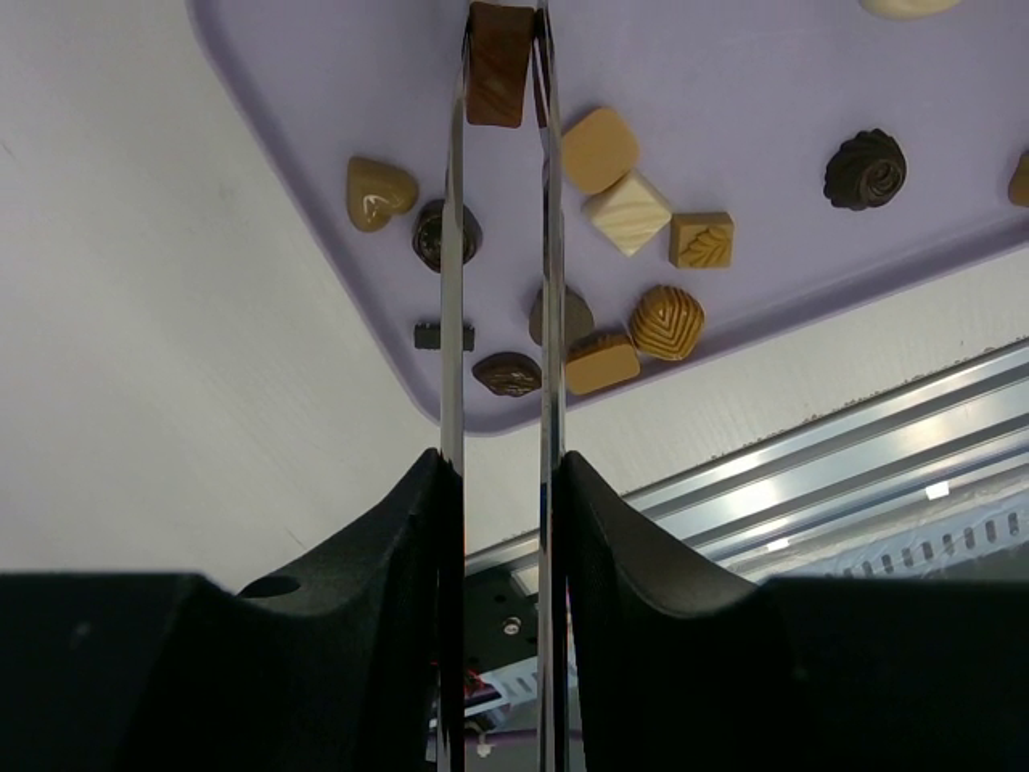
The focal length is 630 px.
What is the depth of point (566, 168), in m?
0.238
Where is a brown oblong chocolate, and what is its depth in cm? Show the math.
Pixel: (502, 28)
Edges: (469, 63), (527, 65)
Span in pixels = √((527 - 469)² + (65 - 63)²) = 58 px
True span ≈ 1.7 cm
Depth = focal length · true span / span in pixels = 630 · 1.7 / 58 = 18.5 cm
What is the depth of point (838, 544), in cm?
34.6
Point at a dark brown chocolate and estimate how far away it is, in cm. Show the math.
Pixel: (865, 172)
Edges: (839, 147), (890, 199)
Span in pixels = √((890 - 839)² + (199 - 147)²) = 73 px
True span ≈ 2.8 cm
Depth = focal length · true span / span in pixels = 630 · 2.8 / 73 = 24.2 cm
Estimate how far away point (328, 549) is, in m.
0.088
